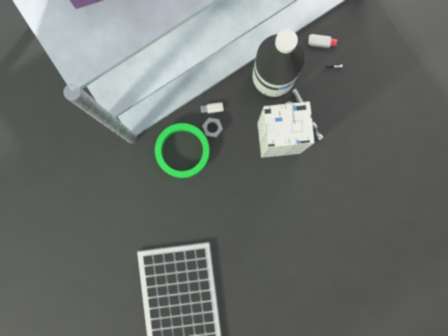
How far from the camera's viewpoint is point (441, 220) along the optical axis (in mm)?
1278

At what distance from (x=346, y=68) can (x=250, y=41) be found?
0.600 ft

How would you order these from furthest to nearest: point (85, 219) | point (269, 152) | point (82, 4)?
point (85, 219) > point (269, 152) > point (82, 4)

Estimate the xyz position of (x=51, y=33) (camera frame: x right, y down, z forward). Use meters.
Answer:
(-0.192, -0.149, 0.784)

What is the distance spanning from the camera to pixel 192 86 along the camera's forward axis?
1.28 m

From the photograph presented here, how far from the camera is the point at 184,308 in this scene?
1.25 meters

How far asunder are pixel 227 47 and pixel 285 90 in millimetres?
150

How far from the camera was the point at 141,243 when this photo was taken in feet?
4.19

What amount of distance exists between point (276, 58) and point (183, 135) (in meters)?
0.30

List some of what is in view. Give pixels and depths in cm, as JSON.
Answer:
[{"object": "plug", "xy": [321, 41], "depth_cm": 128.7}]

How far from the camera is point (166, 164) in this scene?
4.135 feet

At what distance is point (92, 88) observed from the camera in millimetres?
1030

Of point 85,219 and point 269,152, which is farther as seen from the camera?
point 85,219

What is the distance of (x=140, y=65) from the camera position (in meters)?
1.03

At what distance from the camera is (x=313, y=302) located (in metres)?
1.27

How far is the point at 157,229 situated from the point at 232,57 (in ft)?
1.12

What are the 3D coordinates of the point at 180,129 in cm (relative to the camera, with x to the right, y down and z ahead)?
(-7.9, -6.9, 127.3)

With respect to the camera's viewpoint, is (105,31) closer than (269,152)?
Yes
